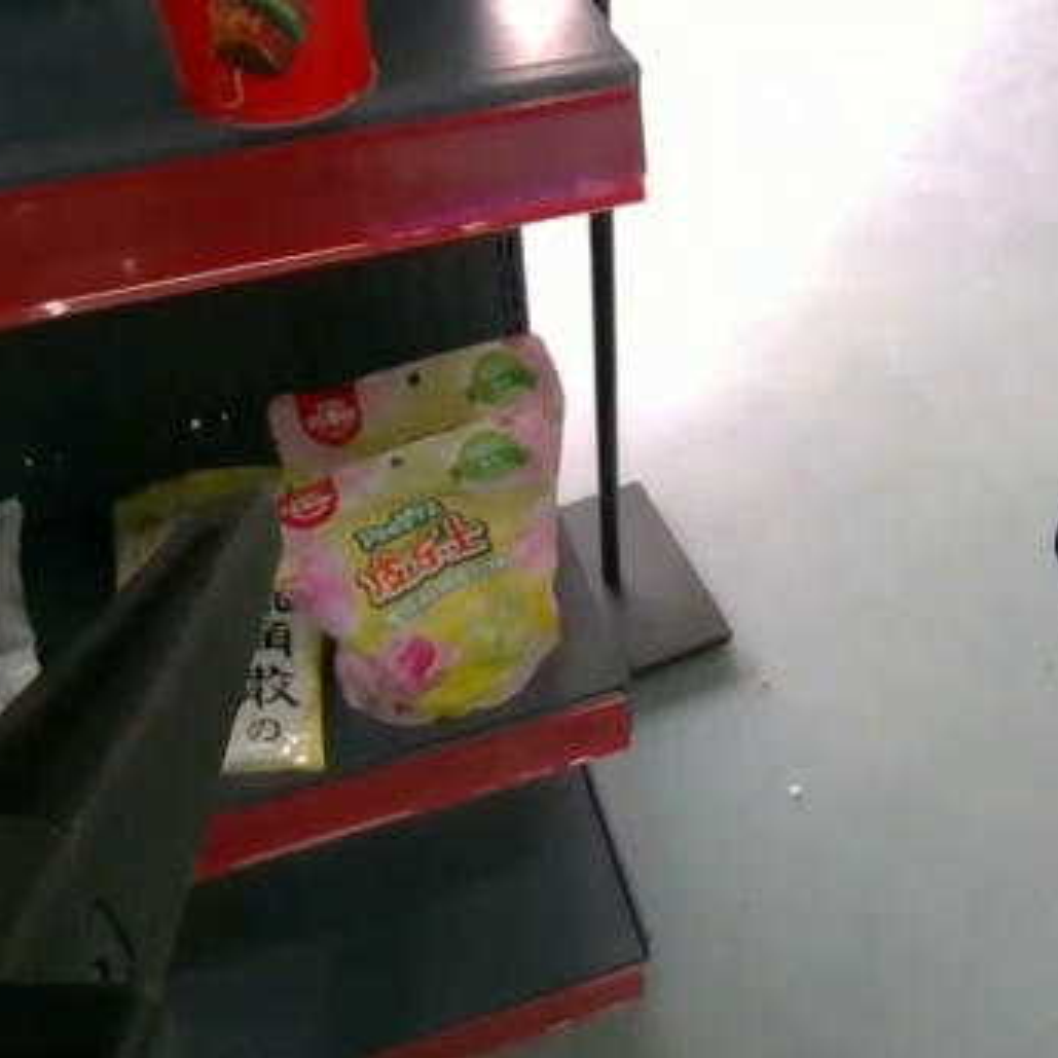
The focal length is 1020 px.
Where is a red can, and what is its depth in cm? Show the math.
Pixel: (276, 66)
Edges: (177, 63), (371, 63)
Span in the image = 371 - 177 = 194 px
Physical span: about 6.1 cm
Distance from the camera = focal length * physical span / span in the image = 1020 * 6.1 / 194 = 32.1 cm
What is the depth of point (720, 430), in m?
1.577
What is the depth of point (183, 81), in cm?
32.6
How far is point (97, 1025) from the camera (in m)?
0.064
